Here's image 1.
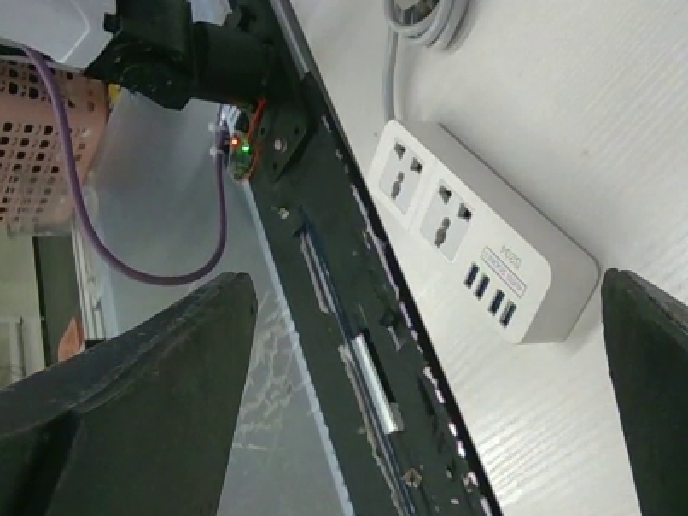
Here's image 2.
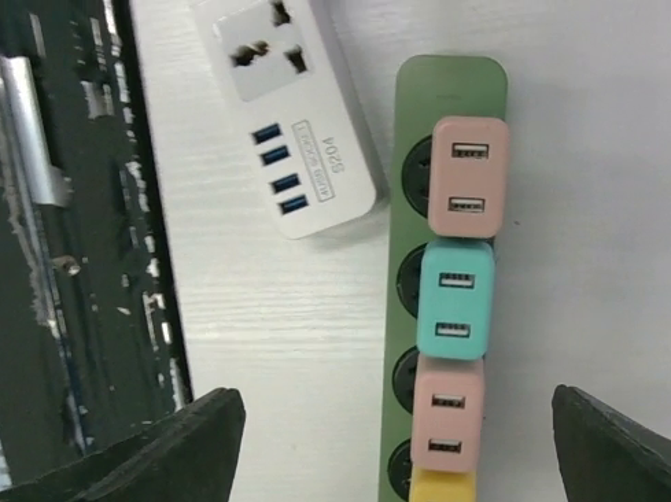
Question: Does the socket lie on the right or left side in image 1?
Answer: right

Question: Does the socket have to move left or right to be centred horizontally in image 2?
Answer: left

